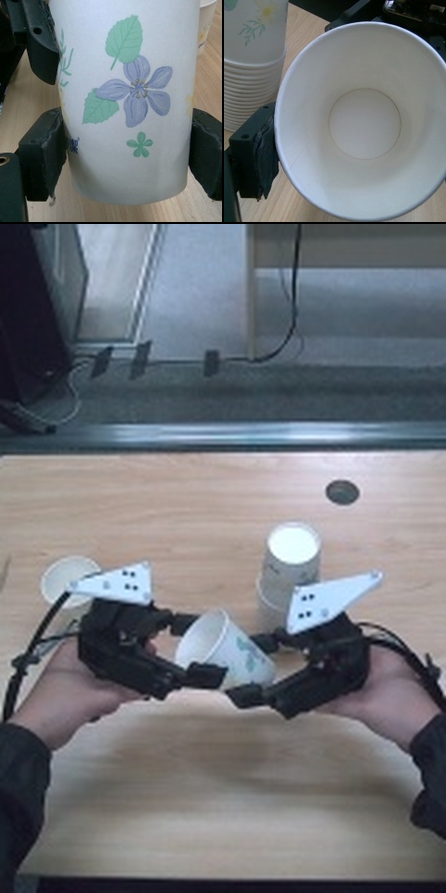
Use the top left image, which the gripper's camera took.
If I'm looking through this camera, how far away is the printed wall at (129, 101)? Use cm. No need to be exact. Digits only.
7
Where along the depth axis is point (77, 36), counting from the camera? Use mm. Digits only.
68
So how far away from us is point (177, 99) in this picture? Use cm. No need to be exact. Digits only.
7
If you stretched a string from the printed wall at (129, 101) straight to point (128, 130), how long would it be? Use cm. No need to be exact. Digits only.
1
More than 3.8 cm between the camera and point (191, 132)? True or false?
True
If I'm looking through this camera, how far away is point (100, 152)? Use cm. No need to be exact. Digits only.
8
